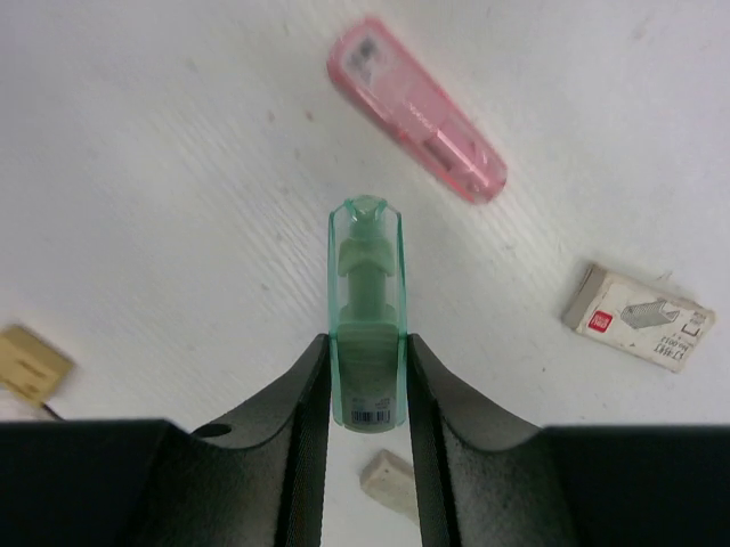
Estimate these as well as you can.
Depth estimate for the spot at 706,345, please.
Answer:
8.2 inches
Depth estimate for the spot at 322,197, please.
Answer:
7.5 inches
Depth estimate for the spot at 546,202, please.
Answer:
7.5 inches
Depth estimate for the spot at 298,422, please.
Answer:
3.1 inches
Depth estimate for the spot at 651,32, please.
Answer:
6.8 inches
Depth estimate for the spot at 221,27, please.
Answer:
6.8 inches
